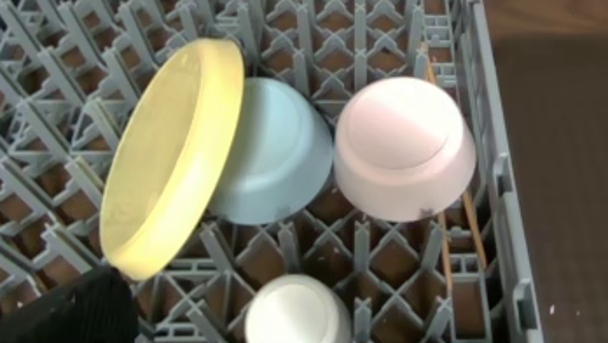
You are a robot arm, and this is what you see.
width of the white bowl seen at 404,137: 11 cm.
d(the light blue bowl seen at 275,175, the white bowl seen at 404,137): 10 cm.
